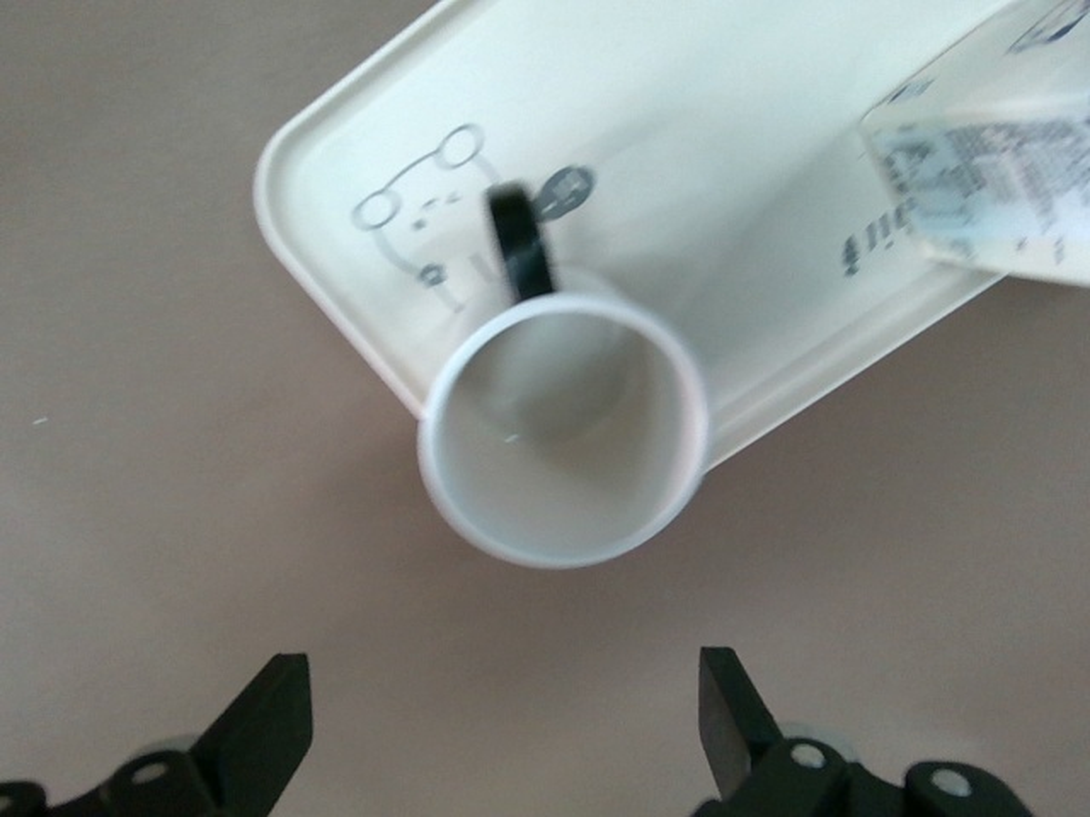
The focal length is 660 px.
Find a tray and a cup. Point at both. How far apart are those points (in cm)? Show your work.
Tray: at (683, 140), depth ≈ 26.4 cm
Cup: at (562, 443), depth ≈ 30.6 cm
Gap in the image plane ≈ 13.2 cm
Depth gap = 30.6 - 26.4 = 4.2 cm
Total distance = √(gap in the image plane² + depth gap²) = √(13.2² + 4.2²) = 13.9 cm
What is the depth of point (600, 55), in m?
0.249
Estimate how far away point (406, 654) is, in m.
0.345
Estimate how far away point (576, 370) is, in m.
0.294
